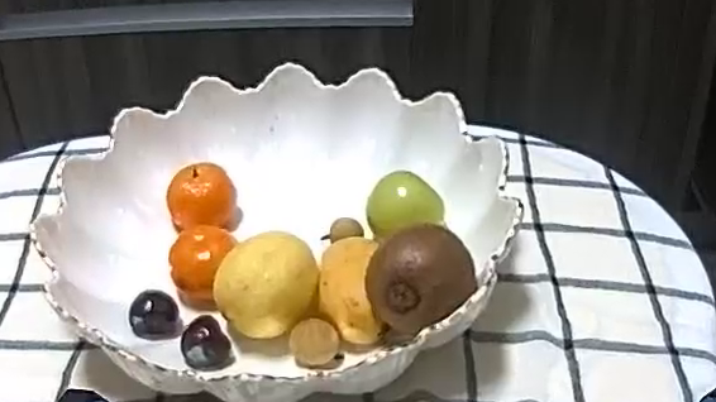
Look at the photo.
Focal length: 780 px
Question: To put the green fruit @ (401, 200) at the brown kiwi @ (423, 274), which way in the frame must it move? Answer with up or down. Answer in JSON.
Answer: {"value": "down"}

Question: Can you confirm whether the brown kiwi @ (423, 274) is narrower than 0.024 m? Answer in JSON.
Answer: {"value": false}

